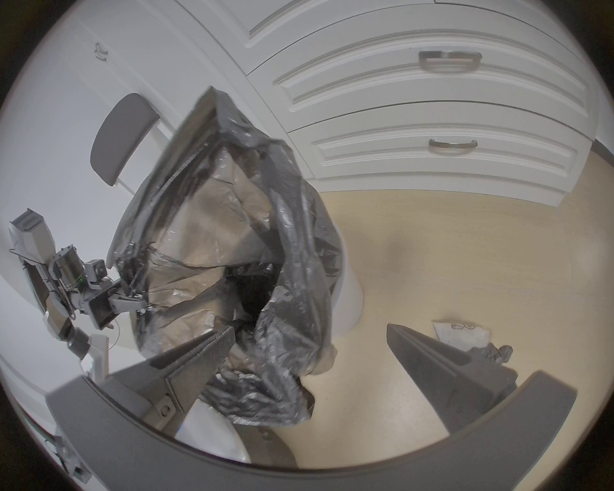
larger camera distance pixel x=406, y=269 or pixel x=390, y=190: pixel x=390, y=190
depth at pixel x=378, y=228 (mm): 439
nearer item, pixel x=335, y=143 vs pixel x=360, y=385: pixel x=360, y=385
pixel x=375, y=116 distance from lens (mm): 278
